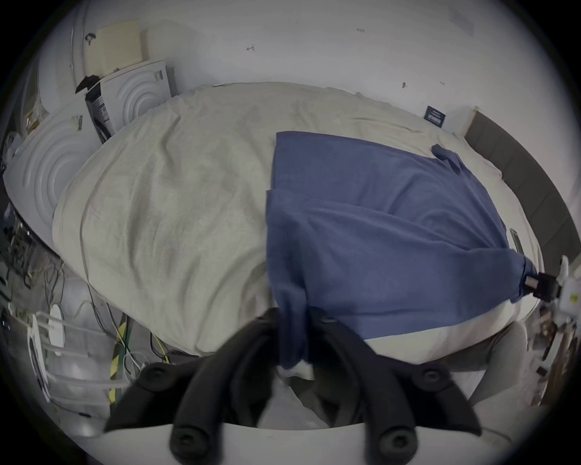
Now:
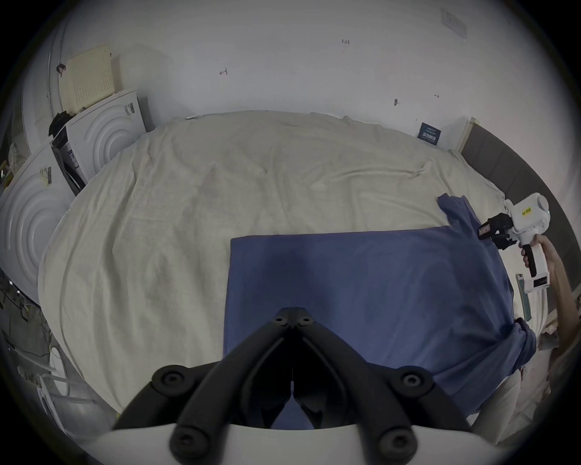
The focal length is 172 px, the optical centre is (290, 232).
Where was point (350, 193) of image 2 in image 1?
[360, 128]
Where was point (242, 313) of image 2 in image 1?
[287, 164]
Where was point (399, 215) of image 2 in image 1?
[398, 146]
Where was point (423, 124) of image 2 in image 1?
[429, 107]
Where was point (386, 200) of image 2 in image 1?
[387, 137]
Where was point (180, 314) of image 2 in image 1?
[235, 167]
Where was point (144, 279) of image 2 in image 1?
[202, 153]
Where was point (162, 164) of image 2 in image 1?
[204, 107]
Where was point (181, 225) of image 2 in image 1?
[234, 129]
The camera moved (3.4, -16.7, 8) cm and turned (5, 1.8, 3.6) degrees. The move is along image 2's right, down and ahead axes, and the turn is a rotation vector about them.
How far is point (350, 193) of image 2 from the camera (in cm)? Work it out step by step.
Match in image 1: (360, 128)
Lens distortion: too large to triangulate
Estimated depth ≈ 30.9 cm
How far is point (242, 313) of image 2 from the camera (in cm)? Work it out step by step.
Match in image 1: (287, 164)
Lens distortion: too large to triangulate
Estimated depth ≈ 17.1 cm
